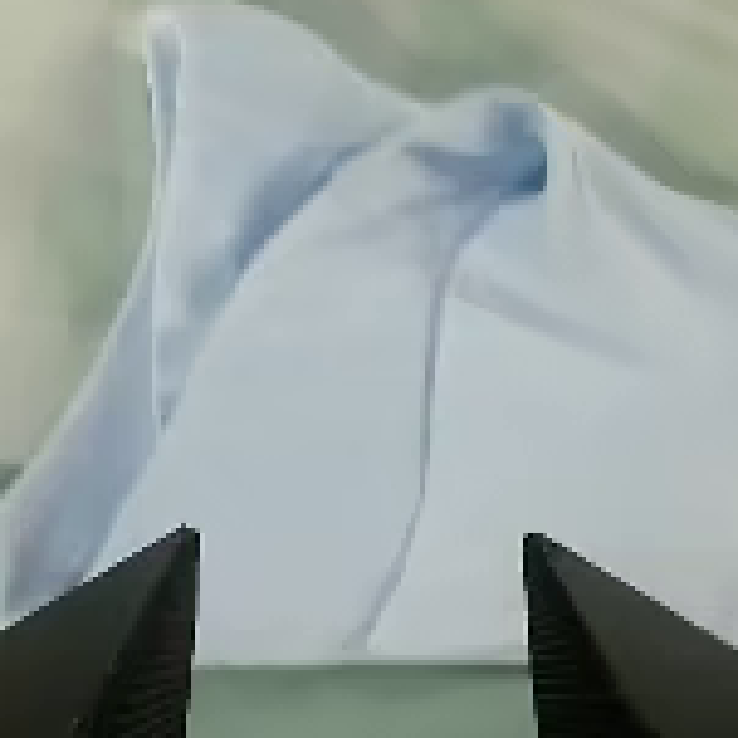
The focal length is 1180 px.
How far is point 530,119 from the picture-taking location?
324 mm

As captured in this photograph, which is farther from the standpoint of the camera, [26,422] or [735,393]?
[735,393]

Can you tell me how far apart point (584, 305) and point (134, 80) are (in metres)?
0.143

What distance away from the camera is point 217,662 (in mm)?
319

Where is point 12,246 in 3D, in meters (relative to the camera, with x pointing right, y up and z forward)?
(-0.084, 0.029, 0.278)

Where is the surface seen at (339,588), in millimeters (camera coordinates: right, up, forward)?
(-8, -62, 330)

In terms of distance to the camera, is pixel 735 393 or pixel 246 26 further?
pixel 735 393

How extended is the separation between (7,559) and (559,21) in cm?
20.2

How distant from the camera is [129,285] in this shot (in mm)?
290

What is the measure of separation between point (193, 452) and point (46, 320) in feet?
0.166

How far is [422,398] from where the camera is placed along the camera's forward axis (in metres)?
0.330

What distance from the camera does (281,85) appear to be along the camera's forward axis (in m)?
0.292

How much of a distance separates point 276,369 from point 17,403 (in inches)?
2.60

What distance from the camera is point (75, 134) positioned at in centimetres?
27.9

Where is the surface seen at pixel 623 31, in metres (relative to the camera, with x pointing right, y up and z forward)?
(0.071, 0.095, 0.330)

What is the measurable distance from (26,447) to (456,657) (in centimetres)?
14.2

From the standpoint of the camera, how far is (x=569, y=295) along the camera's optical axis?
0.342 m

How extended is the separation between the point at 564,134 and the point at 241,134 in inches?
3.72

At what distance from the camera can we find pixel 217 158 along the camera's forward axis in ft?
0.953

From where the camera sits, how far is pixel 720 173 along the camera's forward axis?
0.353 meters
